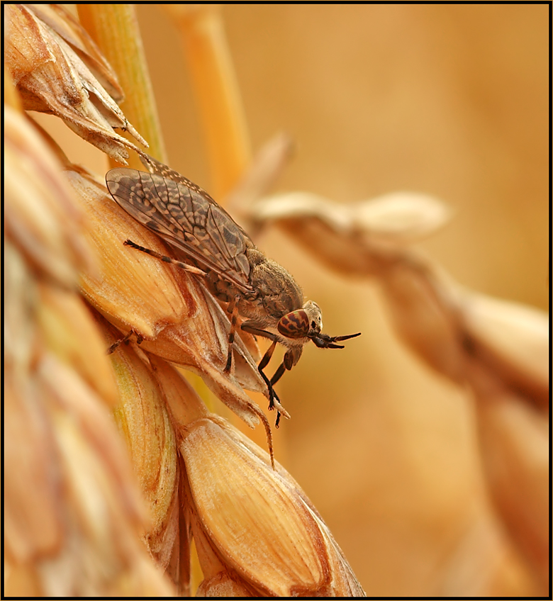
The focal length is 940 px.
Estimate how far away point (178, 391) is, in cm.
2.7
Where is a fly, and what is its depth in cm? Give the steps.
Position in the image: (222, 262)
Edge pixels: (129, 169), (320, 347)
Size in pixels = √((320 - 129)² + (347 - 169)²) = 261 px
Physical size ≈ 1.0 cm
Depth = focal length × physical size / size in pixels = 940 × 1.0 / 261 = 3.6 cm
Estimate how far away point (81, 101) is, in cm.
2.6
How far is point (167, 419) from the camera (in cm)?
2.6
